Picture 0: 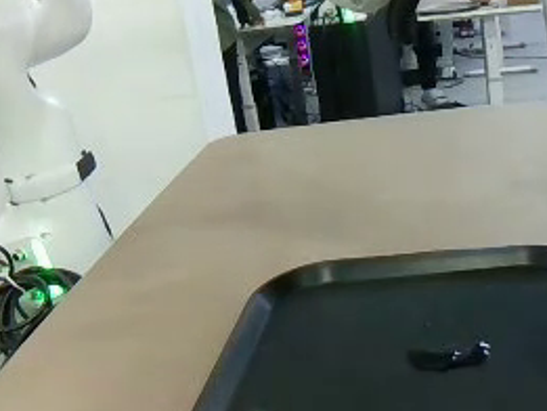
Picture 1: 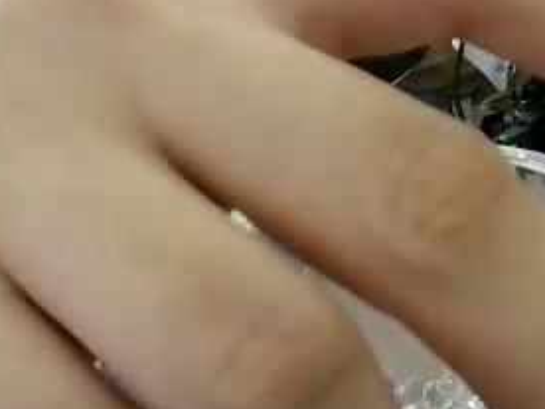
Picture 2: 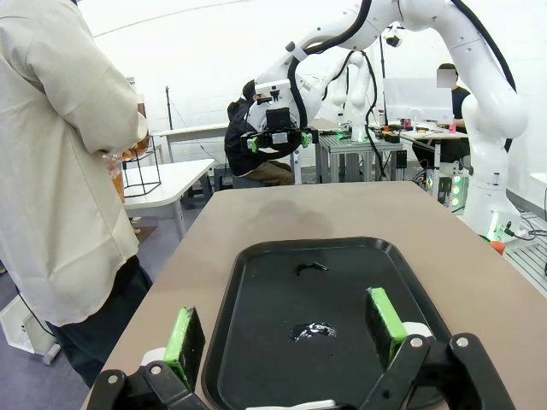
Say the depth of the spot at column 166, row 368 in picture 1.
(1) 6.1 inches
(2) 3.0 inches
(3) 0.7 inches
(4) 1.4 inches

2

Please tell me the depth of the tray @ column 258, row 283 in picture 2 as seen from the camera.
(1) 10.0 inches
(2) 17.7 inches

2

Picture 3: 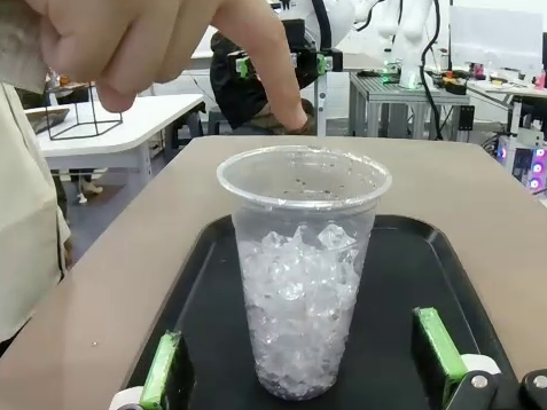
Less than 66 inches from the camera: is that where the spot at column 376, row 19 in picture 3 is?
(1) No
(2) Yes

1

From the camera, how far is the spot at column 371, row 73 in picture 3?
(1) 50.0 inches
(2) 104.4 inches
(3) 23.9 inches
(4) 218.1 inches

2

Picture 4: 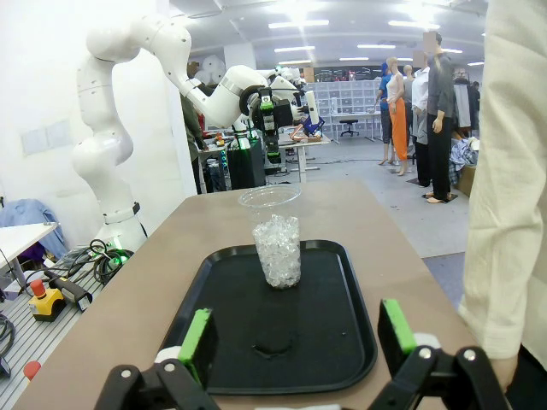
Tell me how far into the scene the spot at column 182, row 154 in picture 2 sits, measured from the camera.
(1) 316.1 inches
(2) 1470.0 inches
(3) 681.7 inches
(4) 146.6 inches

4

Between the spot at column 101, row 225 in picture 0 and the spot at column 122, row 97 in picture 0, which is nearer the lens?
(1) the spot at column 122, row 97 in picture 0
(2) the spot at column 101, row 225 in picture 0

2

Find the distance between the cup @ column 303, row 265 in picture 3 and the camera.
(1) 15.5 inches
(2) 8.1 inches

2

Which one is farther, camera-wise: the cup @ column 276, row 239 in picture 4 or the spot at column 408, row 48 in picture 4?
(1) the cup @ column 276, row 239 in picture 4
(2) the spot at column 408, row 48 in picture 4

2

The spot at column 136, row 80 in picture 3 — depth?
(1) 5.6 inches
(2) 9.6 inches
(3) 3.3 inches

1

